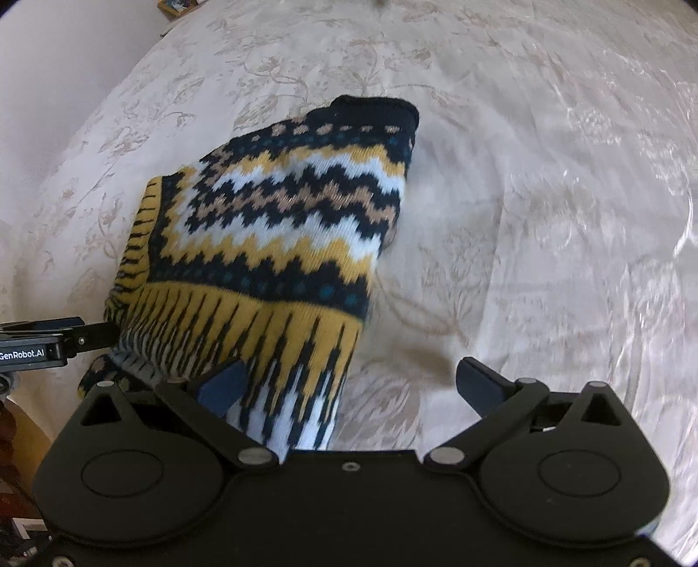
Distance from the surface at (483, 127) to the surface at (277, 359)? I need it in mm. Format: JSON
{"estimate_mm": 209}
Distance from the surface at (209, 190) to the surface at (397, 64)? I need it in mm. Format: JSON
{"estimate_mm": 216}
Distance from the surface at (507, 135) to the surface at (203, 421)? I need it in mm. Format: JSON
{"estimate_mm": 241}
So how far away from us is the surface at (483, 127) in this picture? I need it in mm. Format: JSON
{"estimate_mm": 203}
Depth to the surface at (203, 421), please. I need it in mm. Format: JSON
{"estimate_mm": 67}
In this image, which is closer: the surface at (277, 359) or the surface at (127, 346)? Format: JSON
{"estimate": "surface at (277, 359)"}
In terms of depth, which comes first from the camera: the surface at (507, 135) or the surface at (397, 64)? Format: JSON
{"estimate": "surface at (507, 135)"}
From the camera's point of view, is the surface at (209, 190) more than 100 mm away? Format: JSON
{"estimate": true}
